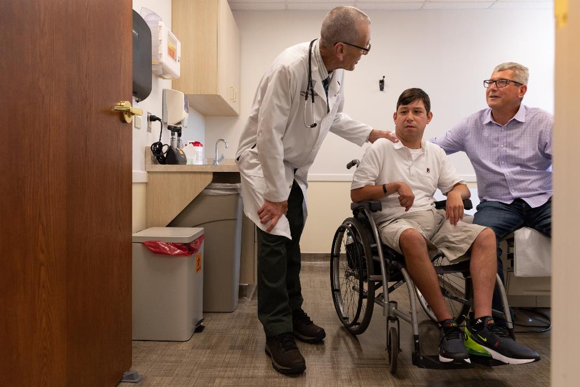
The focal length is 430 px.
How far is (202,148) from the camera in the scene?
291cm

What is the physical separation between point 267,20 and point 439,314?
3097mm

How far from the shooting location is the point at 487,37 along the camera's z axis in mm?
3834

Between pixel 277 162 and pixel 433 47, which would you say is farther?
pixel 433 47

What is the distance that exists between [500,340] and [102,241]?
1315 millimetres

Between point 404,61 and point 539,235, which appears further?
point 404,61

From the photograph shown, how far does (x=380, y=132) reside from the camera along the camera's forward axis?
6.63 feet

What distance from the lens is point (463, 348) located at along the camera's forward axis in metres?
1.40

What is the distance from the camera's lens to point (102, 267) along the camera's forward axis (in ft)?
4.35

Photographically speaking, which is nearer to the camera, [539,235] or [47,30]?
[47,30]

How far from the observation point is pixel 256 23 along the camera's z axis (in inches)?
150

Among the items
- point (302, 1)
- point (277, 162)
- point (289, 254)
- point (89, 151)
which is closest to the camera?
point (89, 151)

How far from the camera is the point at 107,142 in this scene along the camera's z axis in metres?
1.34

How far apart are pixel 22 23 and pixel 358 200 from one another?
1347mm

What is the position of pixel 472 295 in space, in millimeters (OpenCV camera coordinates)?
(749, 417, 1780)

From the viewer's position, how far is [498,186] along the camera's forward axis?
7.15 ft

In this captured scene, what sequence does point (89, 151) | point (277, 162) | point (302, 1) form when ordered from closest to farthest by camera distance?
point (89, 151), point (277, 162), point (302, 1)

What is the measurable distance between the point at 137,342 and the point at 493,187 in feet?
6.08

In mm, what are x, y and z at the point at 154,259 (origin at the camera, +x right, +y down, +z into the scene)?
(-587, 283, 1877)

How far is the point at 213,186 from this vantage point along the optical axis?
228 cm

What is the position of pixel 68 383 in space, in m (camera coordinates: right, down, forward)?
(-0.59, 0.51, 1.16)

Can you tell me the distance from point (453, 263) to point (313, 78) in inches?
34.5

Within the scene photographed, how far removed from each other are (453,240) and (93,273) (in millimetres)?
1261
